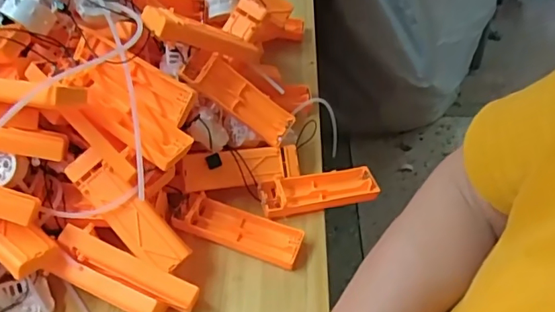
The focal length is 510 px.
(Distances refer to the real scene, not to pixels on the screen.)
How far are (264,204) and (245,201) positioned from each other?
2.8cm

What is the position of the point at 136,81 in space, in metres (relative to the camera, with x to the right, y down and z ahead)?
(-0.110, -0.058, 0.400)

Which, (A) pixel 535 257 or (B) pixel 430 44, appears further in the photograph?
(B) pixel 430 44

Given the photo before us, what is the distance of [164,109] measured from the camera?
397 millimetres

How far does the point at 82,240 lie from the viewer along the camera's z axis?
376 mm

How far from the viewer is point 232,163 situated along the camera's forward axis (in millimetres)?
444

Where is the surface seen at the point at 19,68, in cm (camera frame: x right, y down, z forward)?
(-19.0, -6.4, 37.7)

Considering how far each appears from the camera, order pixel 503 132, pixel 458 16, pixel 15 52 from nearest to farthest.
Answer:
pixel 503 132, pixel 15 52, pixel 458 16

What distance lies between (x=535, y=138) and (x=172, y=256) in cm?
25.3

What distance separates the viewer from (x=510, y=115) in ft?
1.016

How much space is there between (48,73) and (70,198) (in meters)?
0.101

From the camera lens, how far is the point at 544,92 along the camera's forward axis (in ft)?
0.972

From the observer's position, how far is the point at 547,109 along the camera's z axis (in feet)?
0.910

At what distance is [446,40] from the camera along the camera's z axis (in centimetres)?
129.6

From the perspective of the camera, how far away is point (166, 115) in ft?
1.293

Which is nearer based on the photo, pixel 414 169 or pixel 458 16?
pixel 458 16

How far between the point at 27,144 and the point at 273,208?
0.199 m

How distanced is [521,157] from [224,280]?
241 mm

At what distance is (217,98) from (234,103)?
0.69 inches

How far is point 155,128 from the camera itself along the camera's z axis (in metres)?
0.386

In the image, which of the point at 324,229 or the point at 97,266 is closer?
the point at 97,266

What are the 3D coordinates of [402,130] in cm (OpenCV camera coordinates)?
(37.3, -7.5, 153.6)

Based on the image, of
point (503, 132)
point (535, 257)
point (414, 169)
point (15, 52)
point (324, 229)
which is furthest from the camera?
point (414, 169)
